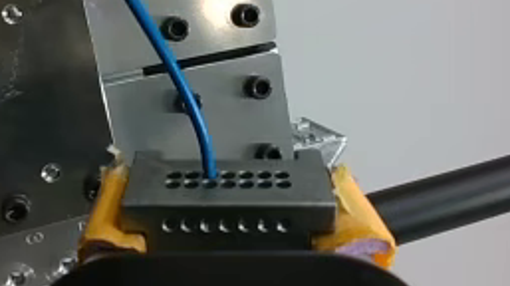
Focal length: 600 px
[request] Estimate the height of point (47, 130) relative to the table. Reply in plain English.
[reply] Its height is 38 millimeters.
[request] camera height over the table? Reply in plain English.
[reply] It's 260 millimeters up.
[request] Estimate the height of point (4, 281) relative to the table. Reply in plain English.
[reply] Its height is 36 millimeters.
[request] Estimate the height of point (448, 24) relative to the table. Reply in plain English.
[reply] Its height is 0 millimeters.
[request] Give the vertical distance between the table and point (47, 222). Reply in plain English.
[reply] It's 39 millimeters up.
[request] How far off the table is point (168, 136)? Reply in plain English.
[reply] Its height is 34 millimeters.
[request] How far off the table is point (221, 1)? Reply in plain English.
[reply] It's 30 millimeters up.
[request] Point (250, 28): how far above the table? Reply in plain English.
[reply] It's 31 millimeters up.
